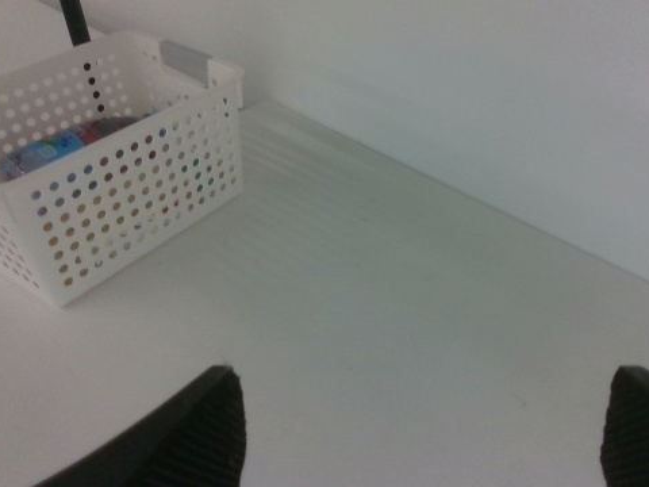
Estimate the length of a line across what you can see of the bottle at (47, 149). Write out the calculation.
Actual size ≈ 14.0 cm
Endpoints: (0, 171), (119, 116)
Apparent size = sqrt((119 - 0)^2 + (171 - 116)^2) = 131 px
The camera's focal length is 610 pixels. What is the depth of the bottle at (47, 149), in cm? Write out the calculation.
Depth = focal length * actual size / apparent size = 610 * 14.0 / 131 = 65.2 cm
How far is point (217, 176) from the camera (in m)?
0.64
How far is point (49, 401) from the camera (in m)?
0.48
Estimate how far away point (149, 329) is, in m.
0.54
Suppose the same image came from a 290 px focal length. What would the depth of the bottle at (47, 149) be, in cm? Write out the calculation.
Depth = focal length * actual size / apparent size = 290 * 14.0 / 131 = 31.0 cm
